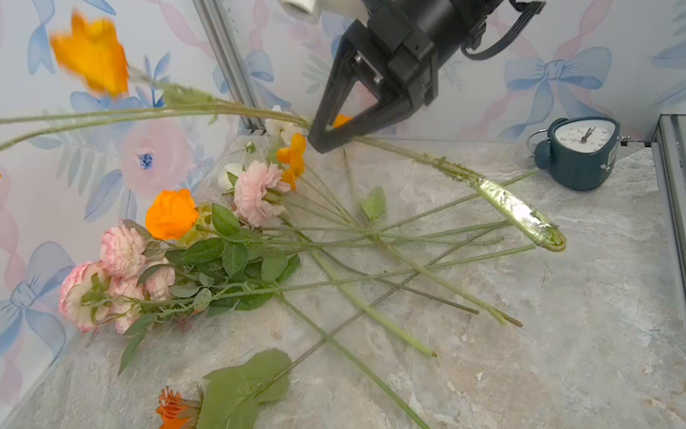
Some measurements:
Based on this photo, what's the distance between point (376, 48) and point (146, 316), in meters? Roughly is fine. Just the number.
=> 0.43
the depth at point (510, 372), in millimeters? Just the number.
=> 405
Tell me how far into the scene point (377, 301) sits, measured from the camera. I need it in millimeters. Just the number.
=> 494
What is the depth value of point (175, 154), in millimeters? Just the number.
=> 730
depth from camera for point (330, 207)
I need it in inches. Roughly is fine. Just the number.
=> 25
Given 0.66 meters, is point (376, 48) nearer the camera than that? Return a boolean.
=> True
